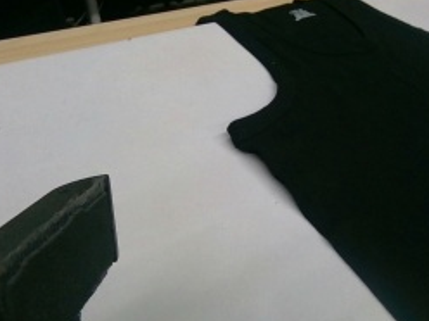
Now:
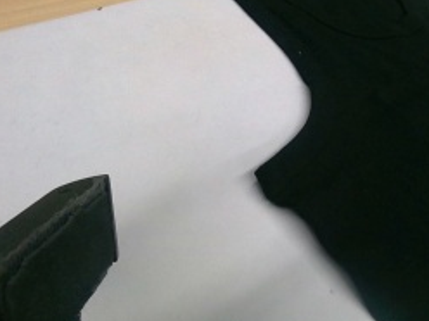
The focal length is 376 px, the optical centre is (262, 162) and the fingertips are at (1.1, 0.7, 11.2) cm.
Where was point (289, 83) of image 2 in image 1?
[263, 81]
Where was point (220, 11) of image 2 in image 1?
[217, 39]
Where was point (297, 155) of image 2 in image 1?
[261, 120]
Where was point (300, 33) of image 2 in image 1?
[275, 51]
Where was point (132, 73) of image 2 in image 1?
[147, 75]
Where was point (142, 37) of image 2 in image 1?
[157, 54]
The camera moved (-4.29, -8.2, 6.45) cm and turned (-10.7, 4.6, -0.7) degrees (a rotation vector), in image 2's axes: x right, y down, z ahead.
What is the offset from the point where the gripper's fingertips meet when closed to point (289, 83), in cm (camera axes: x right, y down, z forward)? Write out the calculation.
Same point in image 1: (263, 81)
Lens distortion: small
With the camera's turn undone = (263, 81) rotated by (10.7, -4.6, 0.7) degrees = (233, 3)
Shift in y = 3 - 83 = -80 px
Pixels from centre = 3 - 162 = -159 px
Depth = (focal length * move down - pixels from centre * move ahead) / shift = (376 * (-8.2) - (-159) * 6.45) / (-80) = (-3083.2 - (-1025.55)) / (-80) = -2057.65 / (-80) = 25.7 cm
Right of the camera = (x - centre x) * depth / focal length = (289 - 262) * 25.7 / 376 = 1.8 cm
Down from the camera = (y - centre y) * depth / focal length = (83 - 162) * 25.7 / 376 = -5.4 cm
Offset = (right, down, depth) - fingertips = (1.8, -5.4, 25.7) - (1.1, 0.7, 11.2) = (0.7, -6.1, 14.5) cm
If I closed now, would that point be between the fingertips? no
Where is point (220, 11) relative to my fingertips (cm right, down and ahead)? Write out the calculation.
Same point in image 1: (217, 39)
Lens distortion: small
With the camera's turn undone = (217, 39) rotated by (10.7, -4.6, 0.7) degrees = (183, -48)
Shift in y = -48 - 11 = -59 px
Pixels from centre = -48 - 162 = -210 px
Depth = (focal length * move down - pixels from centre * move ahead) / shift = (376 * (-8.2) - (-210) * 6.45) / (-59) = (-3083.2 - (-1354.5)) / (-59) = -1728.7 / (-59) = 29.3 cm
Right of the camera = (x - centre x) * depth / focal length = (220 - 262) * 29.3 / 376 = -3.3 cm
Down from the camera = (y - centre y) * depth / focal length = (11 - 162) * 29.3 / 376 = -11.8 cm
Offset = (right, down, depth) - fingertips = (-3.3, -11.8, 29.3) - (1.1, 0.7, 11.2) = (-4.4, -12.5, 18.1) cm
If I closed now, would that point be between the fingertips? no
